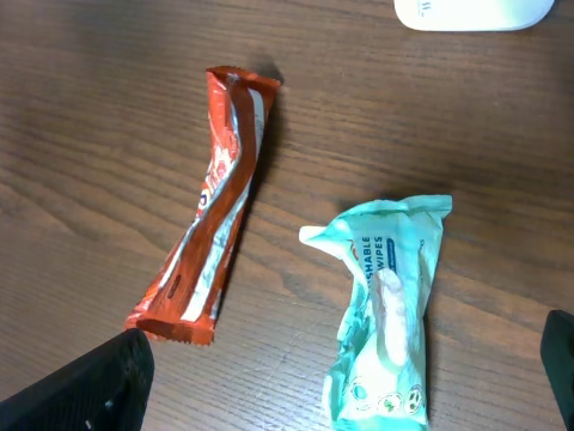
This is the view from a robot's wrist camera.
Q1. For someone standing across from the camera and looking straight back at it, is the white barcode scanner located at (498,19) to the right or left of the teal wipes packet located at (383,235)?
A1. Left.

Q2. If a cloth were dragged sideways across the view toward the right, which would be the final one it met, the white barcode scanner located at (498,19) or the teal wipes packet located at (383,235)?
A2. The white barcode scanner.

